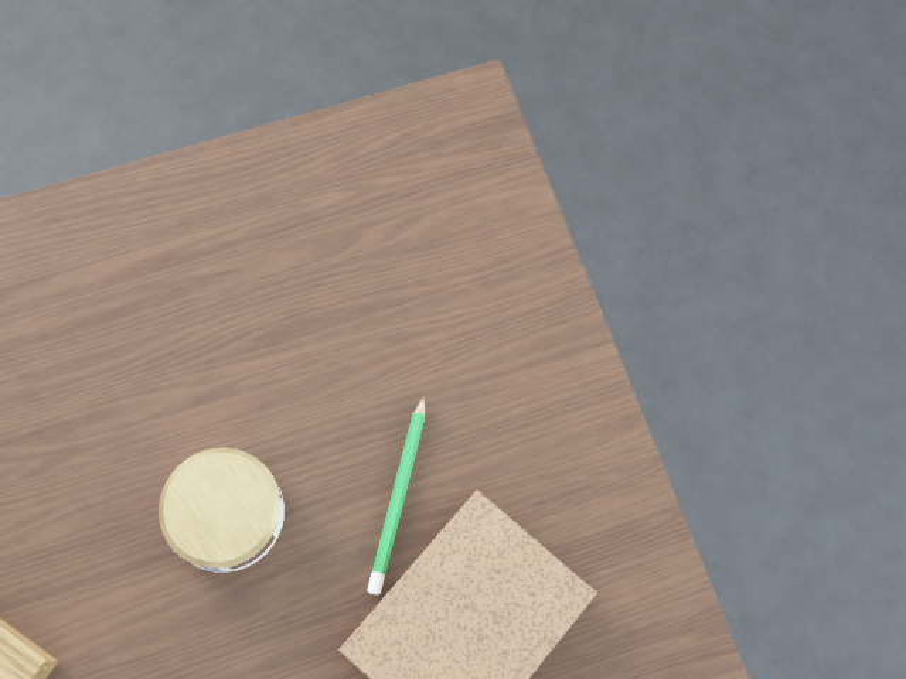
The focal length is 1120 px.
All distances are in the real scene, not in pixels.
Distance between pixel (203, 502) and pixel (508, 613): 23 cm
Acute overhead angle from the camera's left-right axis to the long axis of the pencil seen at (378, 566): 77°
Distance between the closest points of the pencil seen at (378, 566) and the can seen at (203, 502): 7 cm
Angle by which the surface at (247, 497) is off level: 0°
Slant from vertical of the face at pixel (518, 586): 90°
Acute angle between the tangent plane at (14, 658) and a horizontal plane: 0°
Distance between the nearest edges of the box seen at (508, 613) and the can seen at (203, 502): 9 cm
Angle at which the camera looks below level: 72°
